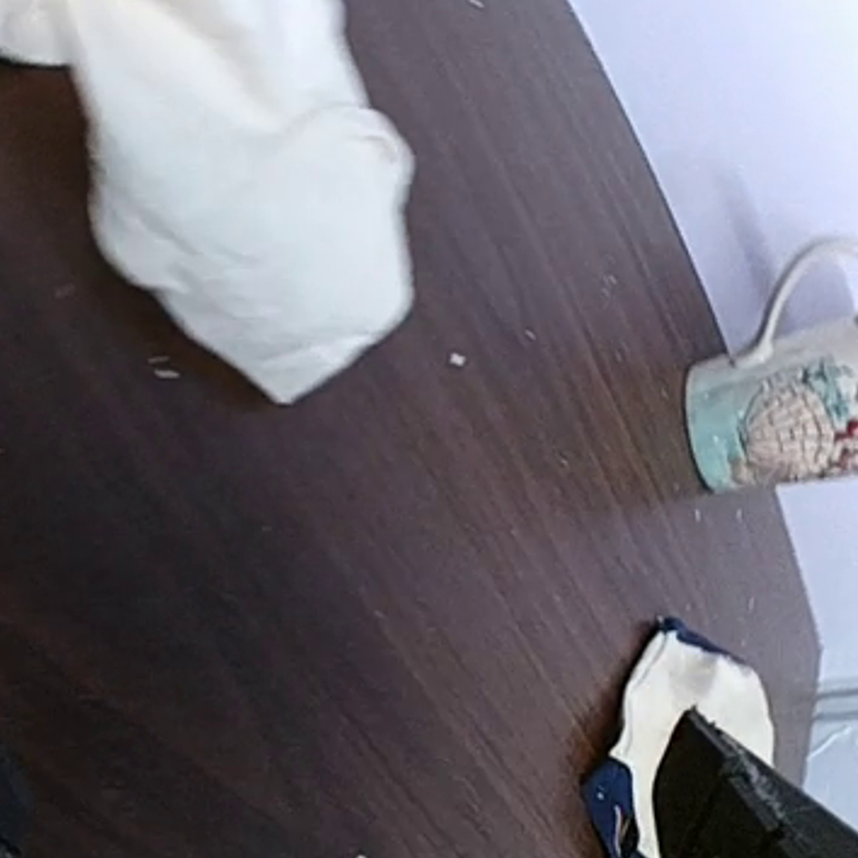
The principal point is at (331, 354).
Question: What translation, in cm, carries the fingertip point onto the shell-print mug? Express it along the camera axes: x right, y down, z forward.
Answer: 24.5, -3.1, 26.4

